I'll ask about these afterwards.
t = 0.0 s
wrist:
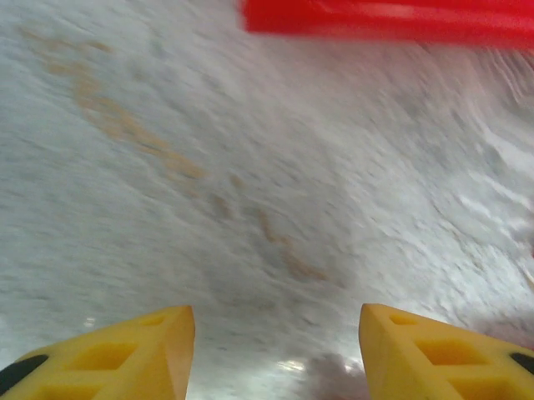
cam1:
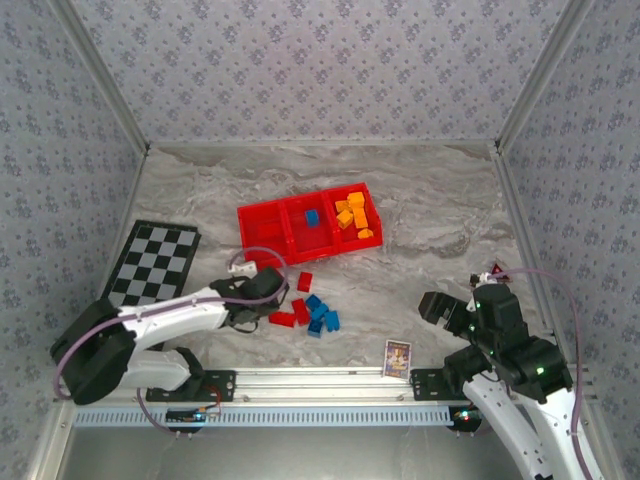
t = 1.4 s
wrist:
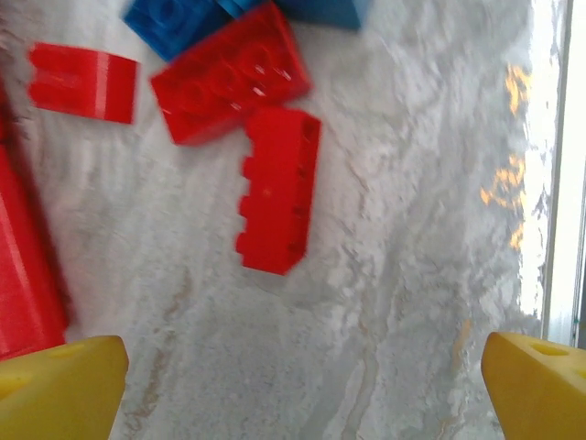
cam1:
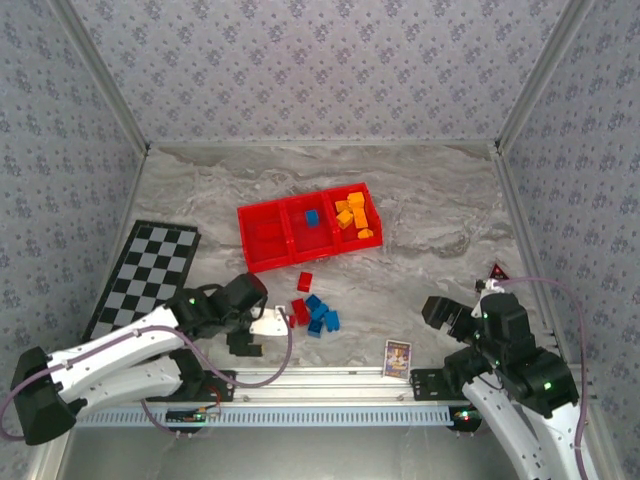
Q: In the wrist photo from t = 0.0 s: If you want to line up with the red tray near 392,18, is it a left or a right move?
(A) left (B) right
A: B
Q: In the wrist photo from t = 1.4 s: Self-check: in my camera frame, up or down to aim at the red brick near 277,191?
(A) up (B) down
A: A
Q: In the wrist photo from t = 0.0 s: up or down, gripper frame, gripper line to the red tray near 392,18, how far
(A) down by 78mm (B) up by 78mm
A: B
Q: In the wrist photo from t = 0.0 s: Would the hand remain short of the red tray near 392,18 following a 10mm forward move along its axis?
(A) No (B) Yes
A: B
